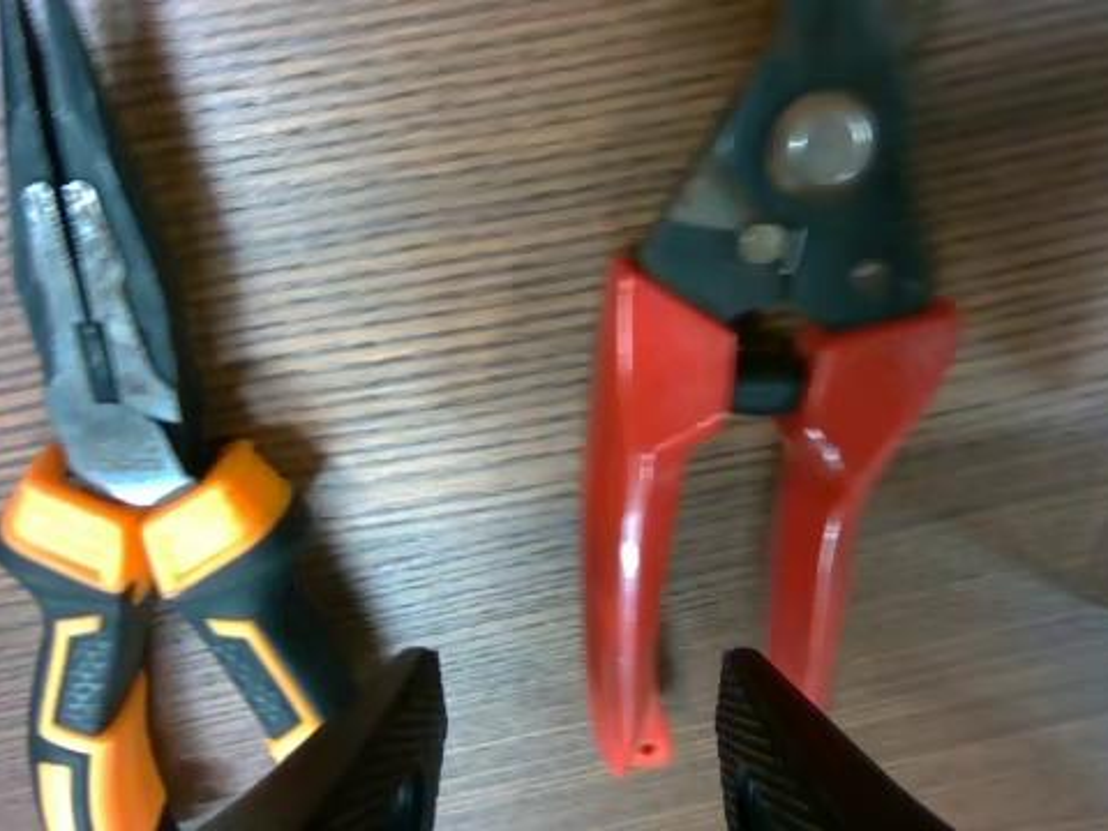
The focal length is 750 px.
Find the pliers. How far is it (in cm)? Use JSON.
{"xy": [779, 319], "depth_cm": 10.7}
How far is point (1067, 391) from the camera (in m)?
0.128
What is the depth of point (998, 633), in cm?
15.3
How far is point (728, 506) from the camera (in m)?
0.134
